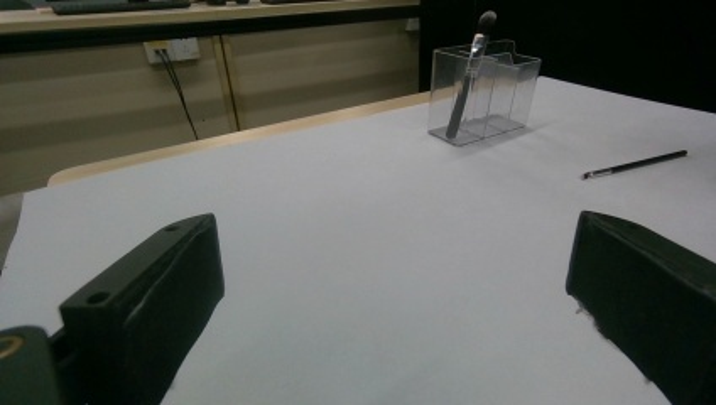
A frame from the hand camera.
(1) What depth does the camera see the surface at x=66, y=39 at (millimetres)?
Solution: 813 mm.
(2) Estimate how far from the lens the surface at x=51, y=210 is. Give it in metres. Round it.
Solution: 0.33 m.
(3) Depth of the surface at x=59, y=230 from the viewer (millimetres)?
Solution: 303 mm.
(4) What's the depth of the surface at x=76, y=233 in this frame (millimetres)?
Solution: 300 mm.
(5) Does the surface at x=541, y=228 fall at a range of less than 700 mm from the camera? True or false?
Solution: True.
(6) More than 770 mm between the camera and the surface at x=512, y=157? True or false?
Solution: False.
